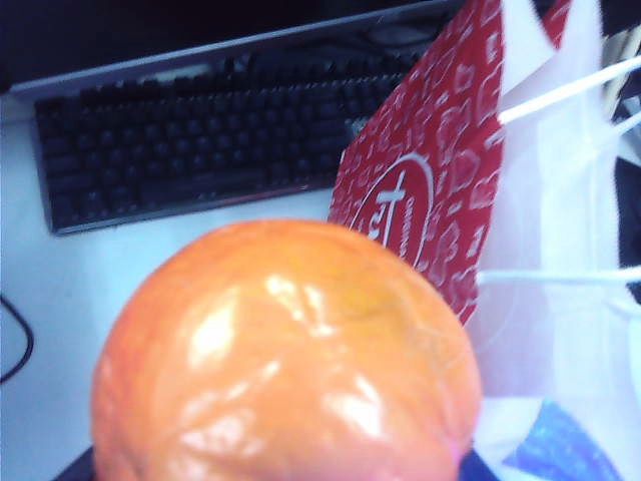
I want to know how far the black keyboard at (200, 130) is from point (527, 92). Approximately 0.324 metres.
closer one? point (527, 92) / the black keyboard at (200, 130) That's point (527, 92).
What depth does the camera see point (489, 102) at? About 0.202 metres from the camera.
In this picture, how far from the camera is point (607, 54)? Estimated at 0.487 metres.
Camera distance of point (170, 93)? The depth is 0.456 metres.
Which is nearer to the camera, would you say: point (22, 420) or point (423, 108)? point (423, 108)
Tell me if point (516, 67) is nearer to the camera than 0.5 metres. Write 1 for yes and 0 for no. 1
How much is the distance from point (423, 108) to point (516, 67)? About 0.079 metres apart.
